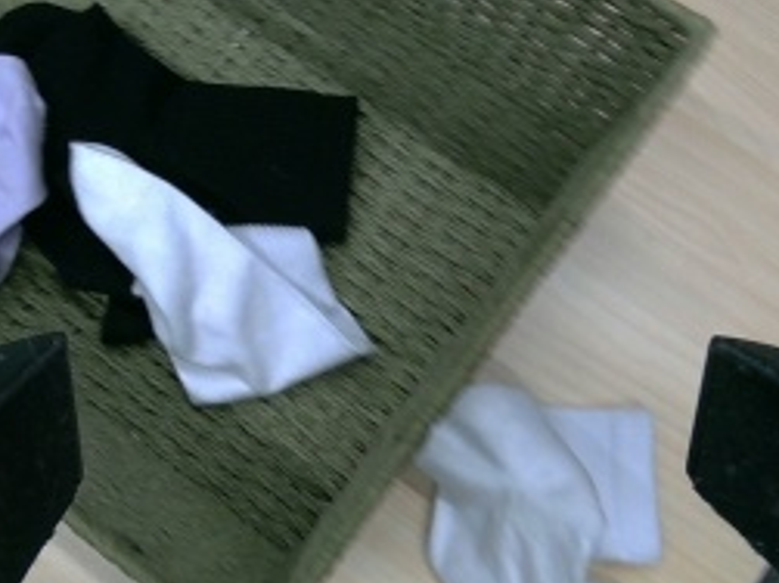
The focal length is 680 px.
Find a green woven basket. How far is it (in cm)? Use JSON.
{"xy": [510, 57], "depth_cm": 31.2}
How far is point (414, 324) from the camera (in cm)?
33.0
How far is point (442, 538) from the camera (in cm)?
31.9
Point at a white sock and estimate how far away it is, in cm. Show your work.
Position in the image: (519, 522)
Edge pixels: (429, 538), (650, 538)
Size in the image = 650 - 429 = 221 px
Physical size ≈ 10.3 cm
Depth = focal length × physical size / size in the image = 680 × 10.3 / 221 = 31.7 cm
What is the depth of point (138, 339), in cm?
32.7
